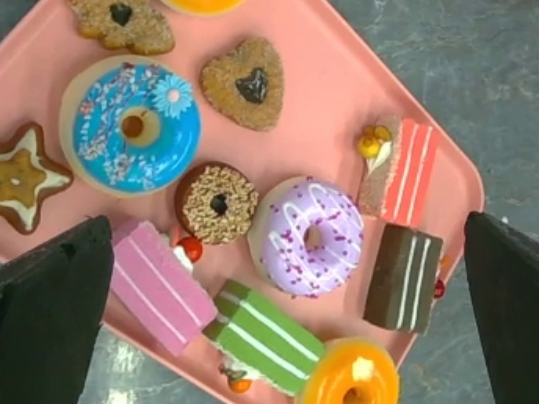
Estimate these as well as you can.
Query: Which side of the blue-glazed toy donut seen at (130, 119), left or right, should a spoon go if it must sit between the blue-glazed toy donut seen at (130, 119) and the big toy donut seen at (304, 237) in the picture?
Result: right
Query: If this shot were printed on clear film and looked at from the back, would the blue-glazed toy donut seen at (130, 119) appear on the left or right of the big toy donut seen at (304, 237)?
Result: right
